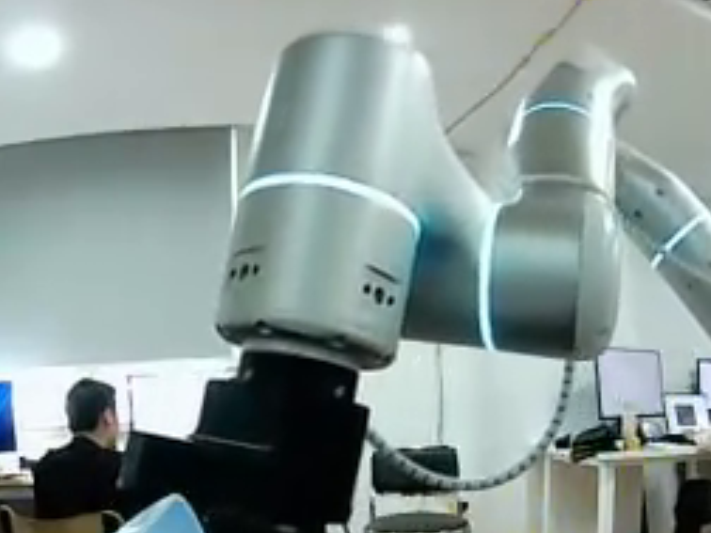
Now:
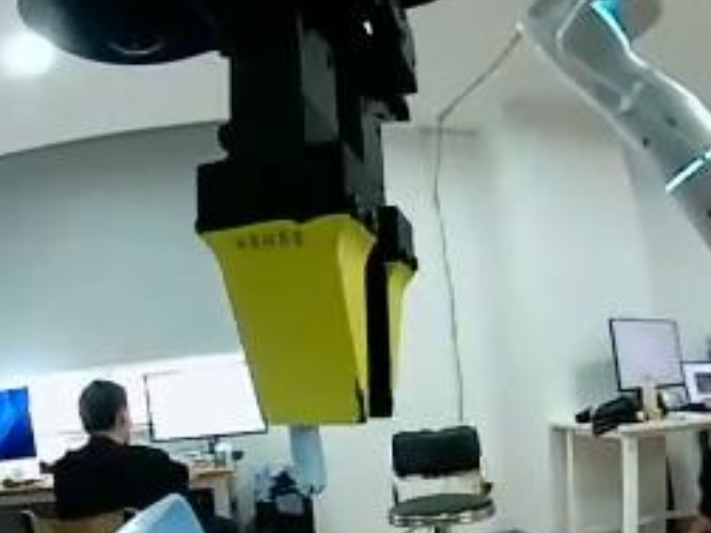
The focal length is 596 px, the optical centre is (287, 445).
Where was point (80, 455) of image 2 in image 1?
[61, 454]
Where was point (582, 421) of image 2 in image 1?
[561, 447]
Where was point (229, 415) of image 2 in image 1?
hidden
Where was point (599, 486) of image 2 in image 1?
[574, 511]
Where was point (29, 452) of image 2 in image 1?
[9, 446]
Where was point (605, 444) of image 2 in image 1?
[582, 470]
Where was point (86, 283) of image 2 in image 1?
[75, 281]
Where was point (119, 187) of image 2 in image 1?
[115, 187]
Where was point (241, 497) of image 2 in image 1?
hidden
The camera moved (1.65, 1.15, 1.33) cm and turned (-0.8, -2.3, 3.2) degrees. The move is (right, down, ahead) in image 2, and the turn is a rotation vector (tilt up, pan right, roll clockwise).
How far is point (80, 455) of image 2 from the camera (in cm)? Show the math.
Match in image 1: (61, 454)
Lens distortion: too large to triangulate
Depth ≈ 176.1 cm
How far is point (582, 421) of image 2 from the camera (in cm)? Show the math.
Match in image 1: (561, 447)
Lens distortion: too large to triangulate
Depth ≈ 240.4 cm
